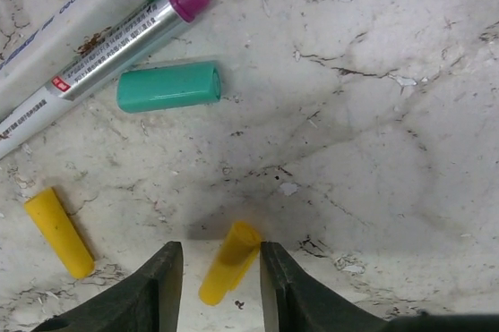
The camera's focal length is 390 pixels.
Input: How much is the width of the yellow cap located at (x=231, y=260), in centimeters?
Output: about 1.4 centimeters
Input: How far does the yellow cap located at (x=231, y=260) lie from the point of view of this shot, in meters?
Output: about 0.153 meters
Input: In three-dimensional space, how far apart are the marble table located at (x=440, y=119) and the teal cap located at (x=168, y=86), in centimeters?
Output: about 8.3 centimeters
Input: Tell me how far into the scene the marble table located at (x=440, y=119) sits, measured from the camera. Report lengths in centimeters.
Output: about 11.8 centimeters
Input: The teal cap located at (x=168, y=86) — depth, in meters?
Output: about 0.116 meters
